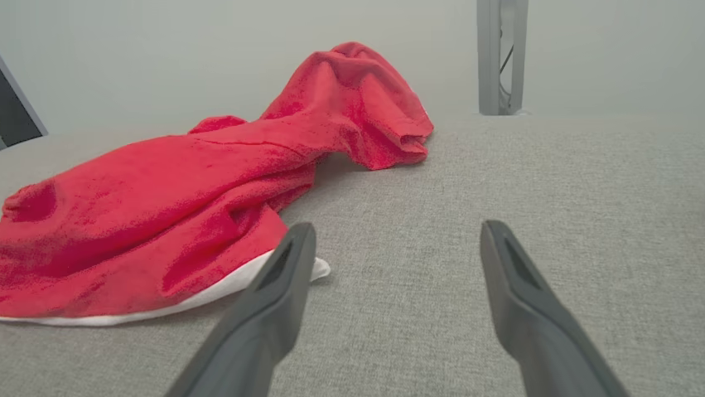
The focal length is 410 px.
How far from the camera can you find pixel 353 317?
0.20 meters

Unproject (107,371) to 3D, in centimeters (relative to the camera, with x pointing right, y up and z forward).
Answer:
(-11.7, -8.3, 20.4)

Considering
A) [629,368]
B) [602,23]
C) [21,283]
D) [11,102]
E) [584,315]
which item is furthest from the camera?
[11,102]

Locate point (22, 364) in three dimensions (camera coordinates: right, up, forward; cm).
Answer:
(-17.0, -8.6, 22.0)

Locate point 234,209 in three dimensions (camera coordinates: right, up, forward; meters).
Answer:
(-0.067, -0.006, 0.241)

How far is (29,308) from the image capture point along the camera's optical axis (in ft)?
0.78

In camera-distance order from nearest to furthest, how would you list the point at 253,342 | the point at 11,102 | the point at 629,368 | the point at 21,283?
the point at 253,342 < the point at 629,368 < the point at 21,283 < the point at 11,102

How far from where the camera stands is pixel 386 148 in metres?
0.31

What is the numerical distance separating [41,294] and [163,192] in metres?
0.09

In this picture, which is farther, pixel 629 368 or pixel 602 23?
pixel 602 23

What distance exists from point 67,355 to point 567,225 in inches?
10.81

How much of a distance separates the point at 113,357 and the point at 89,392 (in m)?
0.02

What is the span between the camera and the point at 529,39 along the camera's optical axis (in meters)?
0.59

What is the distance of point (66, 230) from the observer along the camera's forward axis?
23.8cm

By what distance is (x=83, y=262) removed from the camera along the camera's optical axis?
249 mm

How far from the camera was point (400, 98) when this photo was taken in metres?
0.33

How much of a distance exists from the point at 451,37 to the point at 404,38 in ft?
0.24

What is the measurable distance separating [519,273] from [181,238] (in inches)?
7.20

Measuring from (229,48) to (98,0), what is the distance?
24.7 centimetres

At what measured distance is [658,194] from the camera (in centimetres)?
23.0

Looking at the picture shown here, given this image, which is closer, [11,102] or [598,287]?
[598,287]

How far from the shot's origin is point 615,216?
0.719 ft

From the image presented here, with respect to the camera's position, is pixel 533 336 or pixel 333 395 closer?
pixel 533 336
